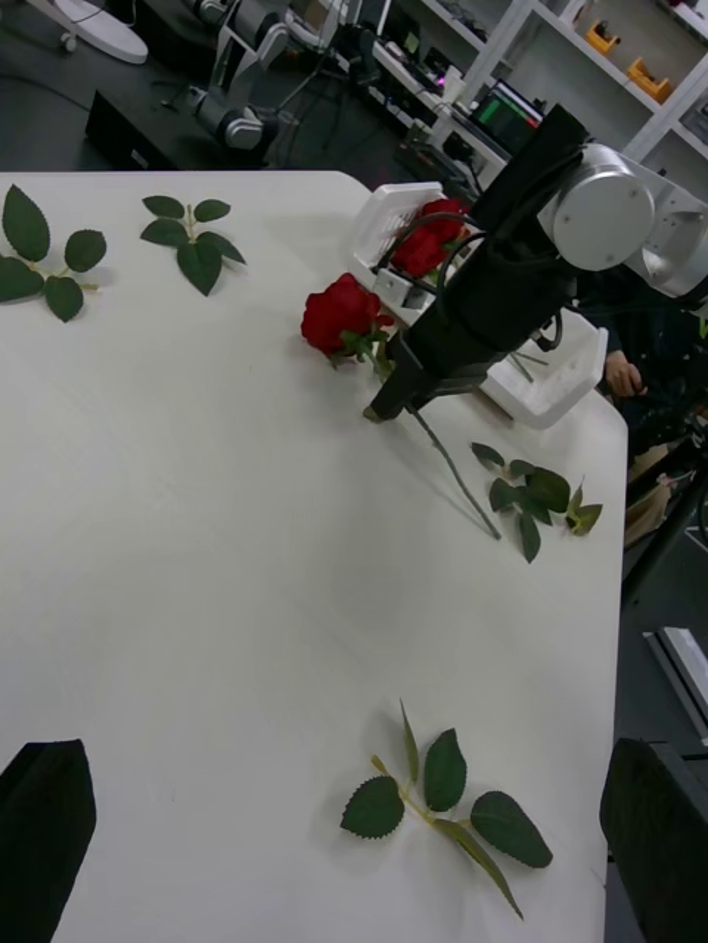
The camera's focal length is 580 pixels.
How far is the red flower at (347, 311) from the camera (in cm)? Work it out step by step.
Actual span ≈ 8.5 cm
Edges: (304, 338), (374, 295)
Span in pixels = √((374 - 304)² + (338 - 295)²) = 82 px
Depth = focal length · actual span / span in pixels = 580 · 8.5 / 82 = 60.1 cm
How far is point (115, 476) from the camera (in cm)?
37.4
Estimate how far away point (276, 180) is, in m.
0.881
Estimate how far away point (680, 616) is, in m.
2.341
